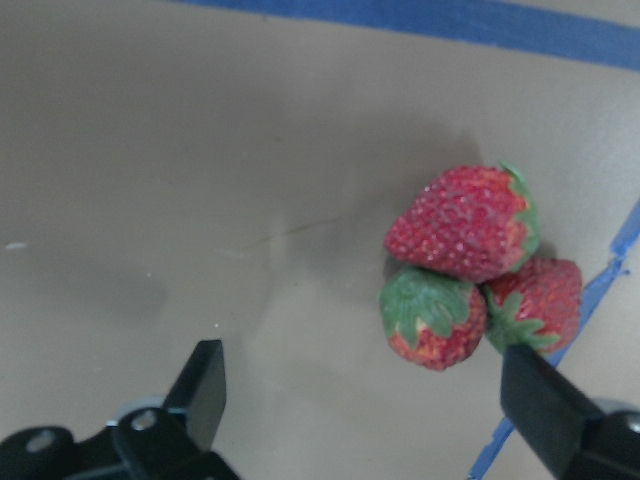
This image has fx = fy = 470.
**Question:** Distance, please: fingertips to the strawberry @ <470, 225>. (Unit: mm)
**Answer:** Estimated at 64mm.

